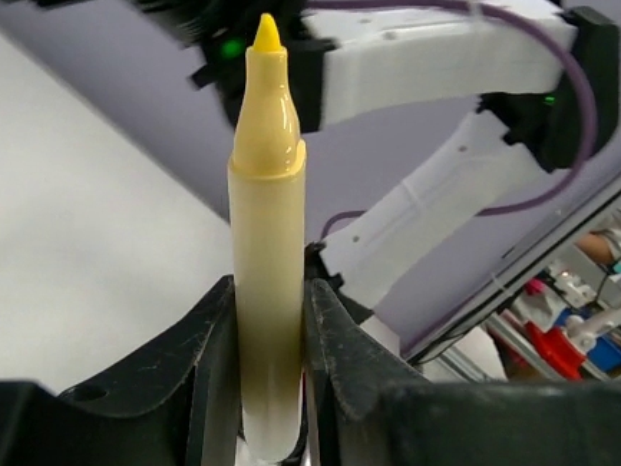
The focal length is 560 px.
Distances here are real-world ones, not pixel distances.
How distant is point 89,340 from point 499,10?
0.397 metres

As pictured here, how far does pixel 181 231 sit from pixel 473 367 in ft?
2.120

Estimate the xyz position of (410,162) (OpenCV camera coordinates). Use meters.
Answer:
(0.141, -0.099, 0.794)

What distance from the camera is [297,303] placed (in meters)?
0.120

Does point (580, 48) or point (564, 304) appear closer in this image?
point (580, 48)

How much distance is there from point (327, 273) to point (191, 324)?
0.402m

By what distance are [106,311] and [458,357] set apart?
717mm

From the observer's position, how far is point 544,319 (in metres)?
1.528

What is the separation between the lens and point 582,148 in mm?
437

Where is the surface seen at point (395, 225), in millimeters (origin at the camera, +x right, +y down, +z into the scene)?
(73, -6, 489)

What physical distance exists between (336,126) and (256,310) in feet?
2.241

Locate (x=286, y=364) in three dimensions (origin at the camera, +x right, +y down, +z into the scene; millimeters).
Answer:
(-5, 29, 123)

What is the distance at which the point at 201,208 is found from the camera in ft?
2.477

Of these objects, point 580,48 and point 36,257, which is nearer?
point 580,48

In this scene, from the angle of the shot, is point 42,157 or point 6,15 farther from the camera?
point 6,15

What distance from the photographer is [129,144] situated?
73.9 centimetres

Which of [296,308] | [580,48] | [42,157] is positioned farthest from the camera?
[42,157]

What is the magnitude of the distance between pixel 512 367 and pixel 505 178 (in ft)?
3.762

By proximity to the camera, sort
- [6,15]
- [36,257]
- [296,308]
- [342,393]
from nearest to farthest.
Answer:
[342,393] < [296,308] < [36,257] < [6,15]

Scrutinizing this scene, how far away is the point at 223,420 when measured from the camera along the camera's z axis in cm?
7.0

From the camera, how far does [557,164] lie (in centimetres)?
44.5

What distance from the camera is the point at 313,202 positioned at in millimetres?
827

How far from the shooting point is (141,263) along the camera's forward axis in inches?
22.71
